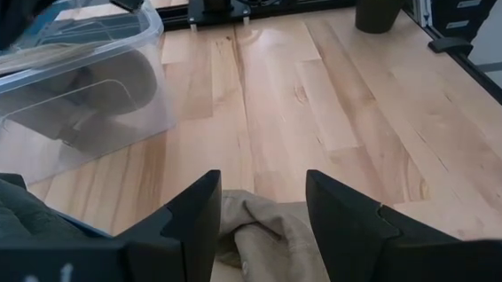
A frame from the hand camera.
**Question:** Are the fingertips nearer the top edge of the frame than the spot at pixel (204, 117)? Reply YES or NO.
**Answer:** NO

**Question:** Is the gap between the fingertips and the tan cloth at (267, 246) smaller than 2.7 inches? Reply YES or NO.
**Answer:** NO

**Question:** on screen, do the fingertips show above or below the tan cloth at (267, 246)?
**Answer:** above

